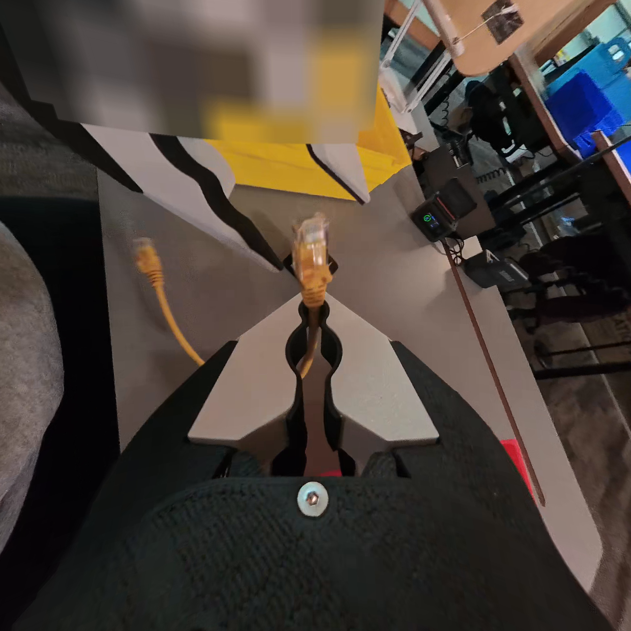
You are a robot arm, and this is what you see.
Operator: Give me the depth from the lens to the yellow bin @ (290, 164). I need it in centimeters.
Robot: 32.2 centimeters or so.
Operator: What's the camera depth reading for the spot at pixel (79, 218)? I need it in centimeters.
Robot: Approximately 29.5 centimeters.
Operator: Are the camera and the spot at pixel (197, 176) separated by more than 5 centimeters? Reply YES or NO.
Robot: YES
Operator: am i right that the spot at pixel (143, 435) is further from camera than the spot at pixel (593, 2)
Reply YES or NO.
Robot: NO
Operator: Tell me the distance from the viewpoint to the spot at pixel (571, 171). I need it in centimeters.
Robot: The camera is 126.2 centimeters from the spot at pixel (571, 171).
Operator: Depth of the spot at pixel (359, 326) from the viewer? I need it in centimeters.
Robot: Close to 10.4 centimeters.
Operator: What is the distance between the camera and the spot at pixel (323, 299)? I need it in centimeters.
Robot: I'd say 11.5 centimeters.
